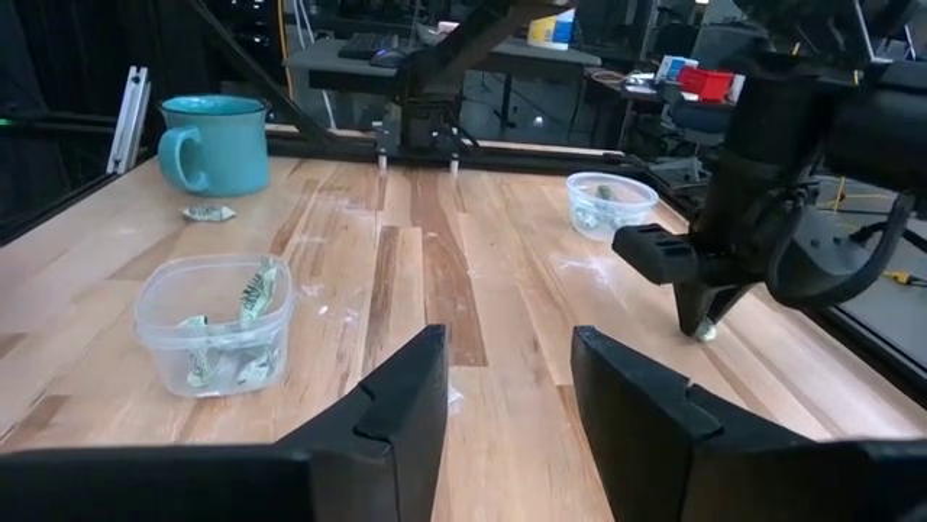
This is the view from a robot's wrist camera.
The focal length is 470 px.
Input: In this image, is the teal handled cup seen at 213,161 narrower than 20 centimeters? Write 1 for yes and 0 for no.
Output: 1
